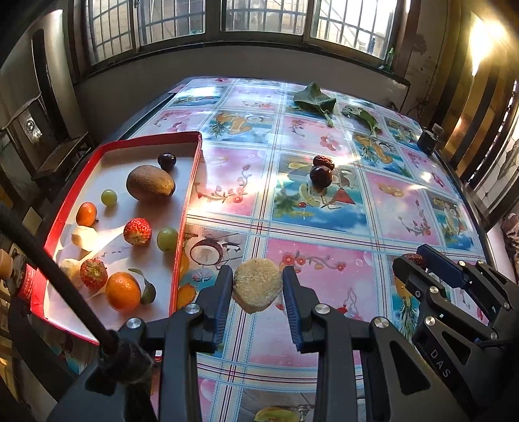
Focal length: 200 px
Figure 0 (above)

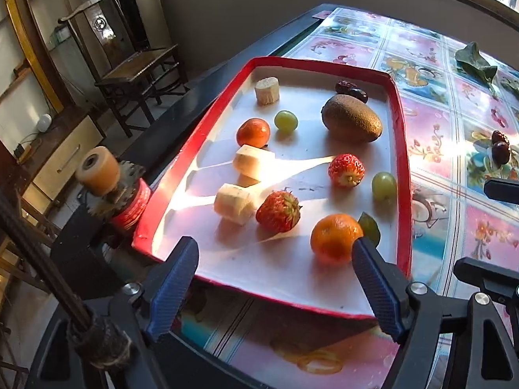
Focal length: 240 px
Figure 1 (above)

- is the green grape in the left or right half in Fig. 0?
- left
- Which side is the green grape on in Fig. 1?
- right
